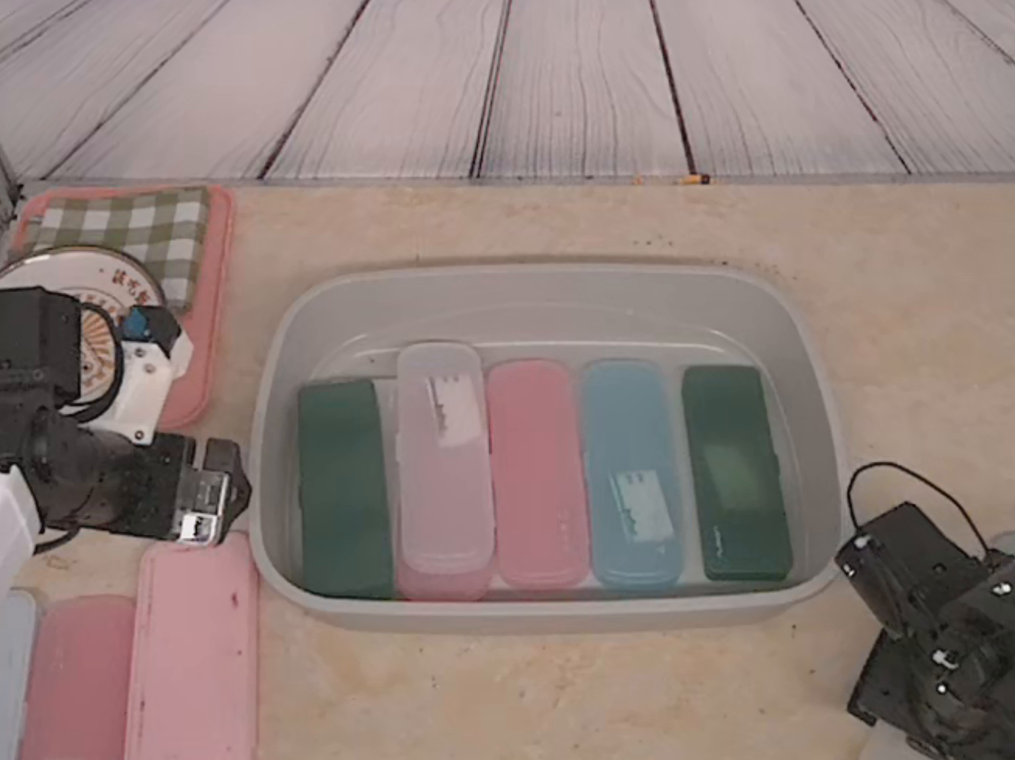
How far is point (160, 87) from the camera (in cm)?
117.9
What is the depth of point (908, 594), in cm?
68.6
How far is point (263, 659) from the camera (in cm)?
90.2
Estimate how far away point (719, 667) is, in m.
0.90
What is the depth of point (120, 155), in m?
1.25
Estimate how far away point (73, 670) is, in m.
0.88
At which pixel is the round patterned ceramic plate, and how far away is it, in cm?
(100, 283), 112.1 cm
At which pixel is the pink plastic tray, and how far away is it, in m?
(200, 328), 1.110 m
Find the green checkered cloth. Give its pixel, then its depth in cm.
(159, 227), 118.5 cm
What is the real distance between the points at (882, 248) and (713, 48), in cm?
26.6
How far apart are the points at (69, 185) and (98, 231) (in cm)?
10.7
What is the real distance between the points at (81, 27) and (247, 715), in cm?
65.9
